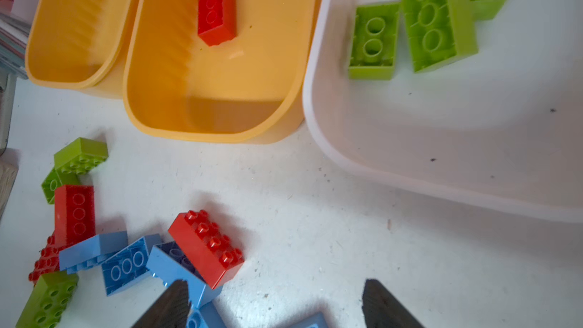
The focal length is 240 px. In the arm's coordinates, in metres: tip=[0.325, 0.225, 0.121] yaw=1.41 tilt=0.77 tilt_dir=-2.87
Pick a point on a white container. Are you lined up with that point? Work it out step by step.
White container: pixel (502, 132)
Where the gripper would land if lowered straight down: (321, 251)
Error right in the picture ~ 0.124 m
Error up in the picture ~ 0.076 m
Picture right, in the arm's axes = (cos(yaw), sin(yaw)) = (cos(1.41), sin(1.41)) = (0.160, 0.987)
Picture up, in the arm's axes = (-sin(yaw), cos(yaw)) = (-0.987, 0.160)
Move = error right * picture right + error up * picture up = 0.124 * (0.160, 0.987) + 0.076 * (-0.987, 0.160) = (-0.055, 0.135) m
New position = tip + move = (0.325, 0.225) + (-0.055, 0.135) = (0.270, 0.360) m
Length of the move = sqrt((-0.055)**2 + 0.135**2) = 0.146 m
Lined up (within 0.02 m)? 0.146 >= 0.02, so no
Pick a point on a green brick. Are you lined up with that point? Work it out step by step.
Green brick: pixel (84, 154)
Where the gripper would land if lowered straight down: (321, 251)
Error right in the picture ~ -0.263 m
Error up in the picture ~ 0.091 m
Picture right, in the arm's axes = (cos(yaw), sin(yaw)) = (cos(1.41), sin(1.41)) = (0.160, 0.987)
Picture up, in the arm's axes = (-sin(yaw), cos(yaw)) = (-0.987, 0.160)
Move = error right * picture right + error up * picture up = -0.263 * (0.160, 0.987) + 0.091 * (-0.987, 0.160) = (-0.132, -0.245) m
New position = tip + move = (0.325, 0.225) + (-0.132, -0.245) = (0.193, -0.020) m
Length of the move = sqrt((-0.132)**2 + (-0.245)**2) = 0.278 m
Lined up (within 0.02 m)? 0.278 >= 0.02, so no
